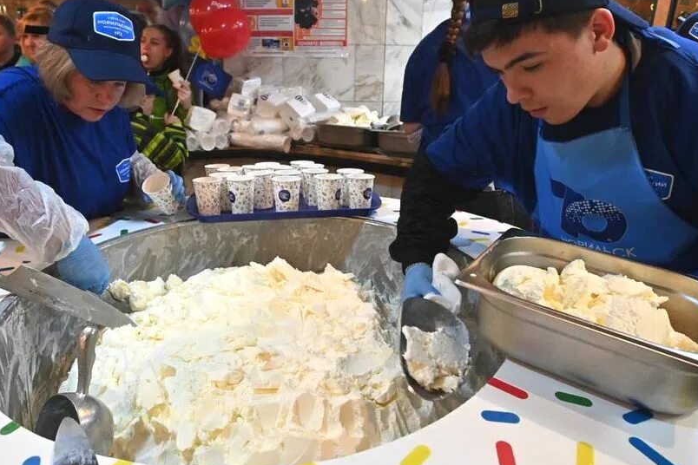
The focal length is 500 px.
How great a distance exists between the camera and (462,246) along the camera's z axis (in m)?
1.47

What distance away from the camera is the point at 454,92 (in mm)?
2513

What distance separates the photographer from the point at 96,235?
1.55 metres

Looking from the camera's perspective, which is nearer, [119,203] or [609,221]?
[609,221]

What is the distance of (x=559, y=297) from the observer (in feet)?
2.96

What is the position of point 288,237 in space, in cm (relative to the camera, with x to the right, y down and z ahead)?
(-22, 2, 179)

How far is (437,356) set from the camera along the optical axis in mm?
1058

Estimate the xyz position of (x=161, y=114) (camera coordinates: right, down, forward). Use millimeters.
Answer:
(-1239, -777, 3199)

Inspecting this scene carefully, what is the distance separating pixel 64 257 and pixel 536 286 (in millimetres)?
1159

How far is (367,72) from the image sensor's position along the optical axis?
4182mm

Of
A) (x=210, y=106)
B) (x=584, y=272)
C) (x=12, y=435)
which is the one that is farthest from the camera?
(x=210, y=106)

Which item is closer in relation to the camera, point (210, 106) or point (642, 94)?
point (642, 94)

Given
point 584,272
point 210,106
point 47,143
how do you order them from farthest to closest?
point 210,106
point 47,143
point 584,272

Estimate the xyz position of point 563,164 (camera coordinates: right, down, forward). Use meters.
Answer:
(0.51, -0.16, 1.22)

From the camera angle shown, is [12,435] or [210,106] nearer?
[12,435]

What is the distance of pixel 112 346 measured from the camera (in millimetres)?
1238

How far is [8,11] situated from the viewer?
20.3 ft

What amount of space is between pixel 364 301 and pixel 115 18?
1.17 meters

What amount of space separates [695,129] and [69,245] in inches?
57.9

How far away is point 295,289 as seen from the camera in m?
1.52

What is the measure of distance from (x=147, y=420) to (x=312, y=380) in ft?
1.18

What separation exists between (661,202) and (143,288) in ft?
4.48

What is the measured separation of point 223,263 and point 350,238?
0.47 metres
